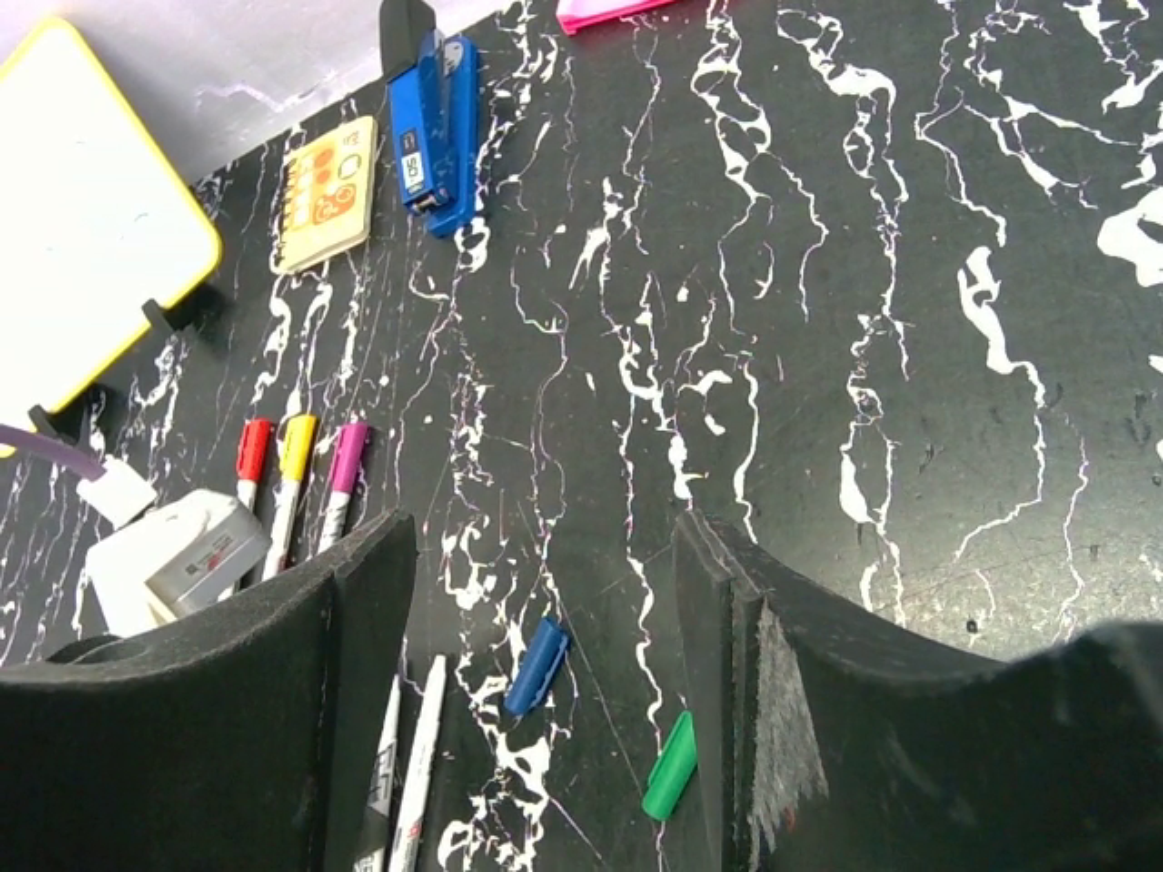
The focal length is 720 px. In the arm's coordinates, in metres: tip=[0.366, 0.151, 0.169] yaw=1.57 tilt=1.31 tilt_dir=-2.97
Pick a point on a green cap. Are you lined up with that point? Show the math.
Green cap: at (667, 780)
Spot straight below the gripper: (769, 611)
Gap right in the image ≈ -0.041 m
Gap up in the image ≈ -0.059 m
Image right, in the arm's axes = (cos(yaw), sin(yaw)) = (cos(1.57), sin(1.57)) = (0.001, 1.000)
Image up, in the arm's axes = (-sin(yaw), cos(yaw)) = (-1.000, 0.001)
Move = gap right × image right + gap up × image up = -0.041 × (0.001, 1.000) + (-0.059) × (-1.000, 0.001) = (0.059, -0.041) m
New position = tip + move = (0.366, 0.151) + (0.059, -0.041) = (0.425, 0.110) m
Distance to move = √(0.059² + (-0.041)²) = 0.072 m
Lined up (within 0.02 m)? 0.072 ≥ 0.02, so no
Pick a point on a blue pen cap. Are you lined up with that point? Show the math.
Blue pen cap: at (551, 644)
Spot straight below the gripper: (769, 611)
Gap right in the image ≈ -0.093 m
Gap up in the image ≈ -0.007 m
Image right, in the arm's axes = (cos(yaw), sin(yaw)) = (cos(1.57), sin(1.57)) = (0.001, 1.000)
Image up, in the arm's axes = (-sin(yaw), cos(yaw)) = (-1.000, 0.001)
Move = gap right × image right + gap up × image up = -0.093 × (0.001, 1.000) + (-0.007) × (-1.000, 0.001) = (0.007, -0.093) m
New position = tip + move = (0.366, 0.151) + (0.007, -0.093) = (0.373, 0.058) m
Distance to move = √(0.007² + (-0.093)²) = 0.093 m
Lined up (within 0.02 m)? 0.093 ≥ 0.02, so no
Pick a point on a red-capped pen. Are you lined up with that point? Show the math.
Red-capped pen: at (257, 435)
Spot straight below the gripper: (769, 611)
Gap right in the image ≈ -0.313 m
Gap up in the image ≈ 0.134 m
Image right, in the arm's axes = (cos(yaw), sin(yaw)) = (cos(1.57), sin(1.57)) = (0.001, 1.000)
Image up, in the arm's axes = (-sin(yaw), cos(yaw)) = (-1.000, 0.001)
Move = gap right × image right + gap up × image up = -0.313 × (0.001, 1.000) + 0.134 × (-1.000, 0.001) = (-0.134, -0.313) m
New position = tip + move = (0.366, 0.151) + (-0.134, -0.313) = (0.232, -0.162) m
Distance to move = √((-0.134)² + (-0.313)²) = 0.340 m
Lined up (within 0.02 m)? 0.340 ≥ 0.02, so no
